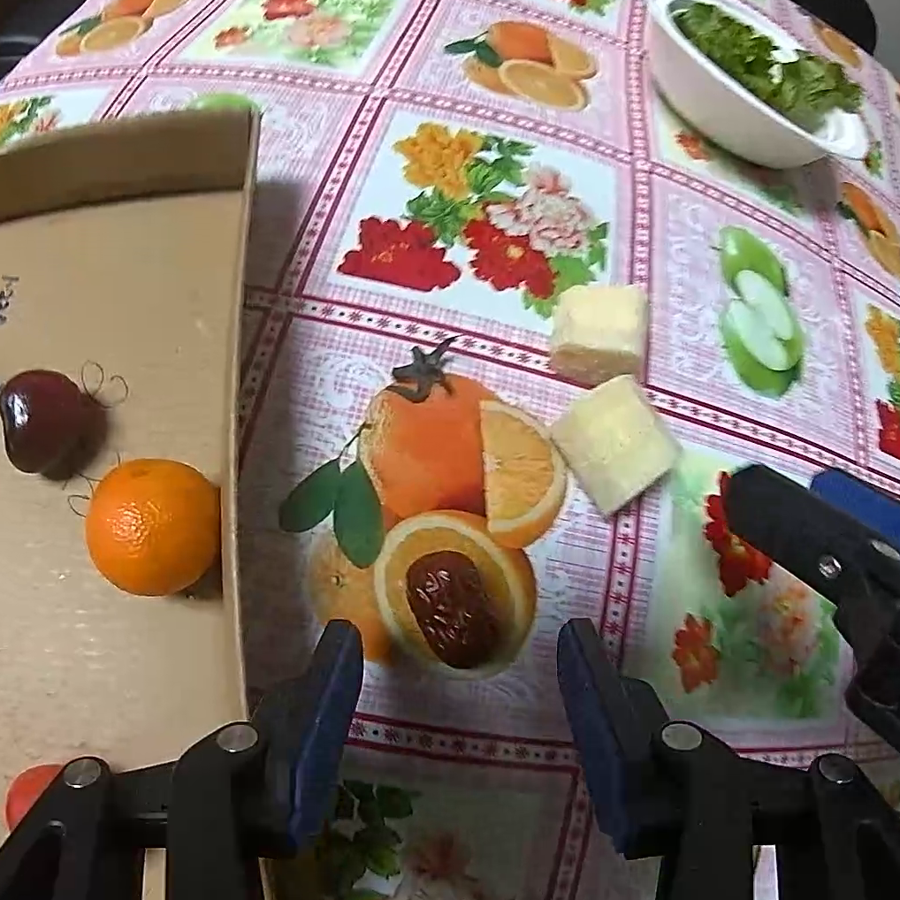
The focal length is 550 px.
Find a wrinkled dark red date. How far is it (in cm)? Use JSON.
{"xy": [453, 608], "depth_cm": 13.4}
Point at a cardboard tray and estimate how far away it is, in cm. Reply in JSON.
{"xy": [43, 177], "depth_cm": 13.4}
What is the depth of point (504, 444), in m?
0.167
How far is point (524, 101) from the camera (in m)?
0.207
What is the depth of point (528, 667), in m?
0.152
